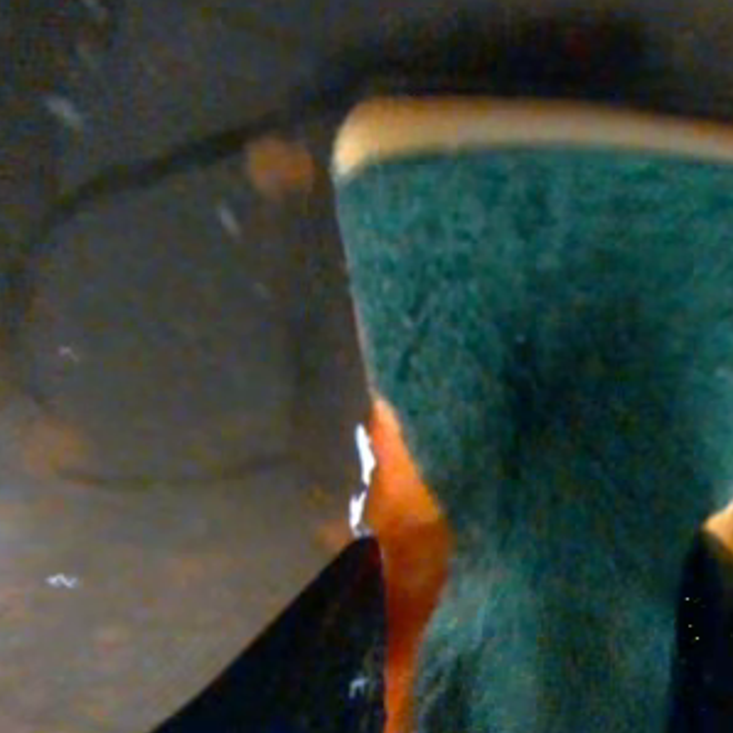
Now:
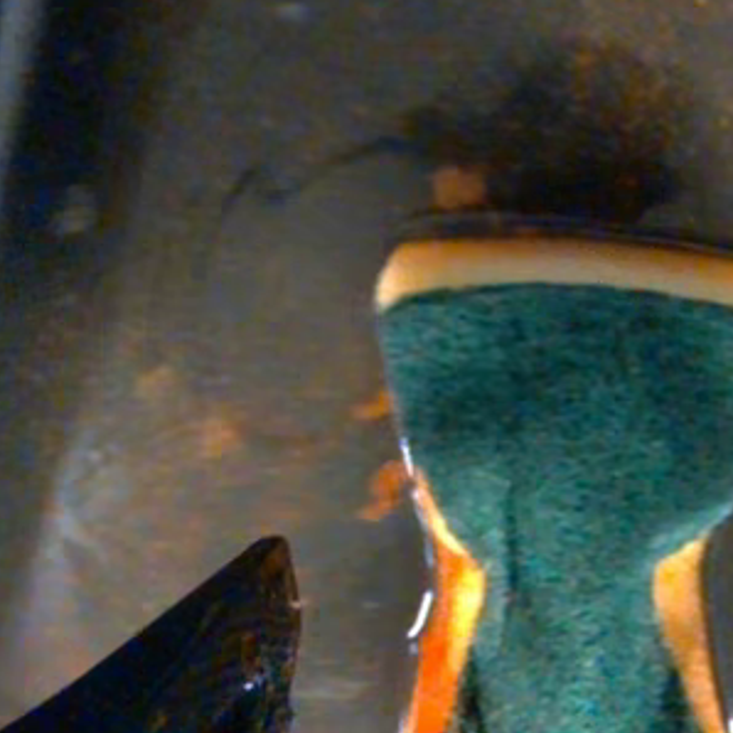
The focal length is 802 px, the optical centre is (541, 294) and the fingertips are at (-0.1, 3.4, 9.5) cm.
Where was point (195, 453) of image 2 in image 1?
[23, 480]
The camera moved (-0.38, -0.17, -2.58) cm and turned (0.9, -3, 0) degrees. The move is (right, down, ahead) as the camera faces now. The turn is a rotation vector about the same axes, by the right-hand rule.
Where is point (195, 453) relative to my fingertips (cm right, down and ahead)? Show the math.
In image 1: (23, 480)
Lens distortion: small
With the camera's turn undone = (23, 480) rotated by (-0.9, 3, 0) degrees = (79, 487)
Disparity in x = 79 − 195 = -116 px
Pixels from centre = 79 − 541 = -462 px
Depth = (focal length × move right − pixels from centre × move ahead) / disparity = (802 × (-0.38) − (-462) × (-2.58)) / (-116) = (-304.76 − 1191.96) / (-116) = -1496.72 / (-116) = 12.9 cm
Right of the camera = (x − centre x) × depth / focal length = (195 − 541) × 12.9 / 802 = -5.6 cm
Down from the camera = (y − centre y) × depth / focal length = (453 − 294) × 12.9 / 802 = 2.6 cm
Offset = (right, down, depth) − fingertips = (-5.6, 2.6, 12.9) − (-0.1, 3.4, 9.5) = (-5.5, -0.8, 3.4) cm
Would the fingertips close on that exact spot? no
